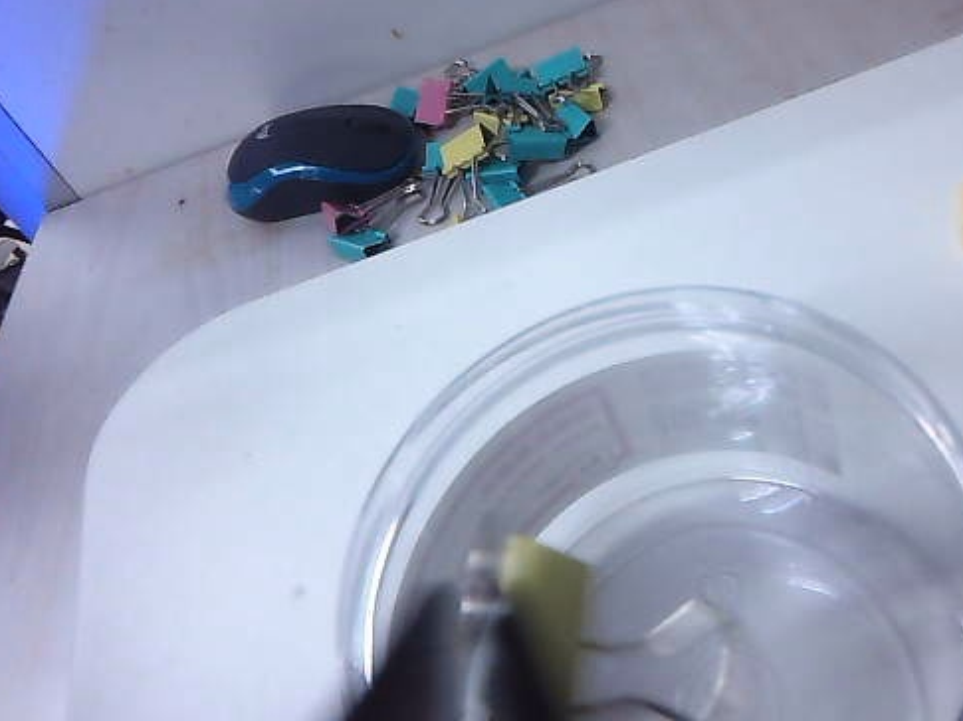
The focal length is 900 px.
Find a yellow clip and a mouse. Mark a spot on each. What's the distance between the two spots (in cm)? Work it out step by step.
Yellow clip: at (466, 145), depth ~ 41.7 cm
Mouse: at (343, 151), depth ~ 43.0 cm
Offset in the image plane ~ 6.0 cm
Depth offset = 43.0 - 41.7 = 1.3 cm
Straight-line distance = sqrt(offset in the image plane**2 + depth offset**2) = sqrt(6.0**2 + 1.3**2) = 6.1 cm
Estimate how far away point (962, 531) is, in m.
0.185
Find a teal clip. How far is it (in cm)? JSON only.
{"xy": [405, 98], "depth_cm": 48.4}
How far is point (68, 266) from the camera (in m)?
0.482
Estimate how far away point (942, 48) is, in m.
0.301
